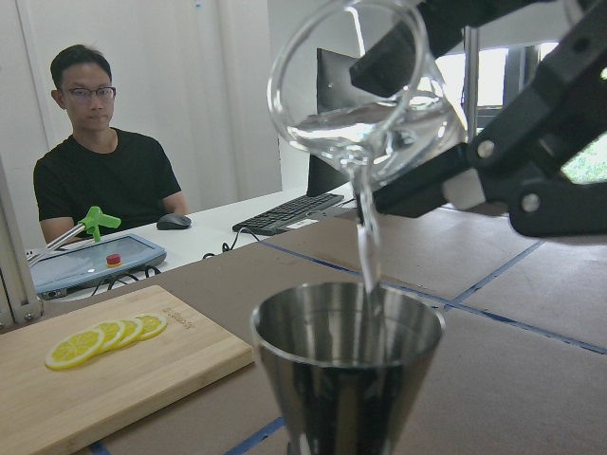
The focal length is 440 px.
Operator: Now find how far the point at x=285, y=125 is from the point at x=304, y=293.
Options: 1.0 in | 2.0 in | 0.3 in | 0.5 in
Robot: 2.0 in
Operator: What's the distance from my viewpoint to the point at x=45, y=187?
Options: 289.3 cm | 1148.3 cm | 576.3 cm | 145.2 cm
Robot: 145.2 cm
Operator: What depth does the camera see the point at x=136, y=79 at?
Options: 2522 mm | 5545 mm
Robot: 2522 mm
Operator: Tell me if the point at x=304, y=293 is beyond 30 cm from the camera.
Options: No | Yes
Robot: No
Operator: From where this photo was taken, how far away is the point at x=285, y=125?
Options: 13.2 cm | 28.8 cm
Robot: 13.2 cm
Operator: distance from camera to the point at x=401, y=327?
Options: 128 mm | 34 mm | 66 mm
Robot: 128 mm
